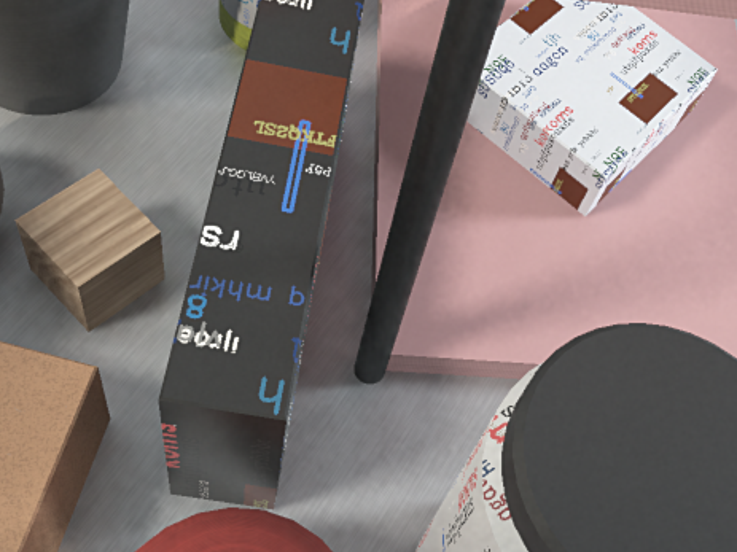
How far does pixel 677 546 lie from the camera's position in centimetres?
22.3

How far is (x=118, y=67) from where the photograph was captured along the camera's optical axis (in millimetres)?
438

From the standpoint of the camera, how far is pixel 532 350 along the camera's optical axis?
387 mm

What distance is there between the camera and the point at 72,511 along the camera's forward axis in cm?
35.2

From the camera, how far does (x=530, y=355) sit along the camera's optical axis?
0.39 metres

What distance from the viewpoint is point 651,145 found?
1.408ft

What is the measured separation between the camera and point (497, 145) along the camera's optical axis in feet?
1.41

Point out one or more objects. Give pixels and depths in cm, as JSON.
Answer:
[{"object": "cup", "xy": [26, 19], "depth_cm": 36.8}]

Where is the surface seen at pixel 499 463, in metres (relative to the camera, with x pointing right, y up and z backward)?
(0.030, -0.043, -0.245)

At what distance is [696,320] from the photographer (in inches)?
15.80

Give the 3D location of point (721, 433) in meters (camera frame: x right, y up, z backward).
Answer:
(0.080, -0.036, -0.237)

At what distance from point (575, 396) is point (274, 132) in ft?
0.47

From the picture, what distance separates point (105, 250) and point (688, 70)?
238 mm

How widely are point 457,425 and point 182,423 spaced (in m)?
0.12
